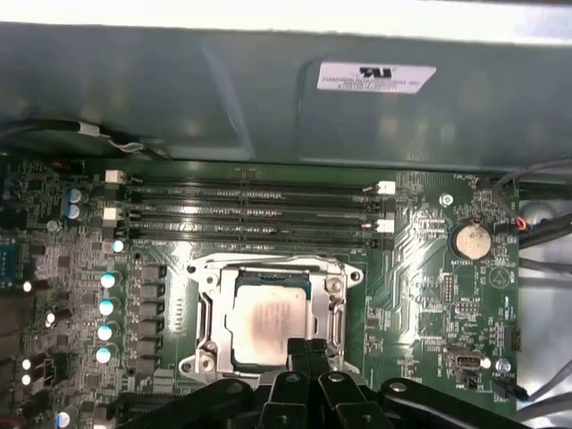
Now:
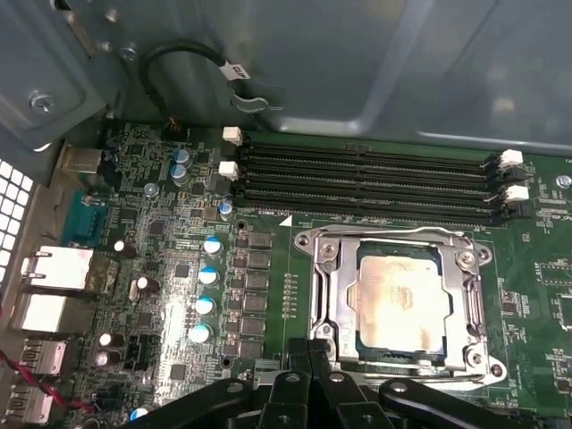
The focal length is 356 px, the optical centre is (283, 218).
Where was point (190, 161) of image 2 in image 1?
[86, 197]
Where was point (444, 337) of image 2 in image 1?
hidden
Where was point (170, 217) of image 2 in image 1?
[74, 251]
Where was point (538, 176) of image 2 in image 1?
[423, 194]
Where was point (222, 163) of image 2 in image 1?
[105, 209]
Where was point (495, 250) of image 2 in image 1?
[368, 271]
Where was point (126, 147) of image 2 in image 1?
[26, 182]
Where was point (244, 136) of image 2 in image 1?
[127, 176]
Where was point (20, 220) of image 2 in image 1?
out of view
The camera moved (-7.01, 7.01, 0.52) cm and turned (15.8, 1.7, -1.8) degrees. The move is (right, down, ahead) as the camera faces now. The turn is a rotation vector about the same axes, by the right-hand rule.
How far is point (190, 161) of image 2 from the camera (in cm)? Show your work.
In image 1: (86, 197)
Lens distortion: small
Without the rotation = (86, 197) rotated by (-15.8, -1.7, 1.8) degrees = (67, 290)
Shift in y = 290 - 161 = 129 px
Pixels from centre = 290 - 218 = 72 px
Depth = (focal length * move down - pixels from centre * move ahead) / shift = (356 * 7.01 - 72 * 0.52) / 129 = (2495.56 - 37.44) / 129 = 2458.12 / 129 = 19.1 cm
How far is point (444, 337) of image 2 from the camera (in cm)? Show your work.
In image 1: hidden, so can't triangulate
Depth by eye ≈ 16.3 cm
